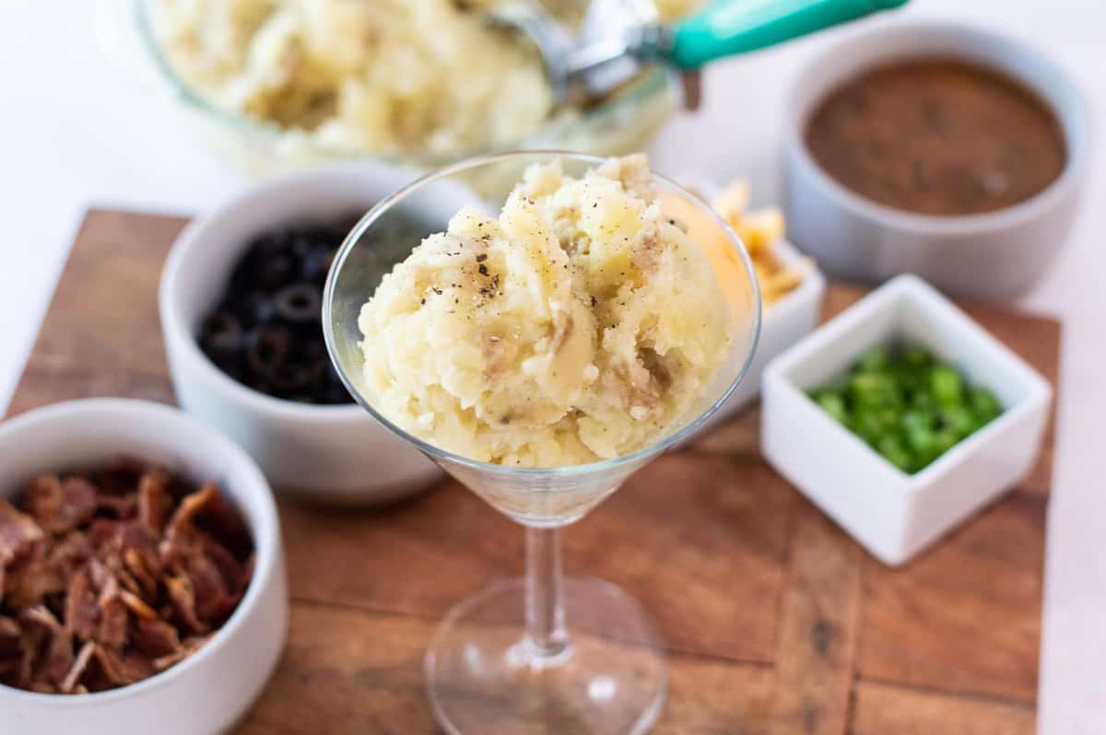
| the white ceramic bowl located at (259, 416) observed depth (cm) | 62.5 |
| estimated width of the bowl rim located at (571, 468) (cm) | 10.5 |
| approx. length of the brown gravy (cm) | 9.4 |
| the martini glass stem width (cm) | 1.1 |
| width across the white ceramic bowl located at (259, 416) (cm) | 9.8 |
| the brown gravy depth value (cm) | 75.1 |
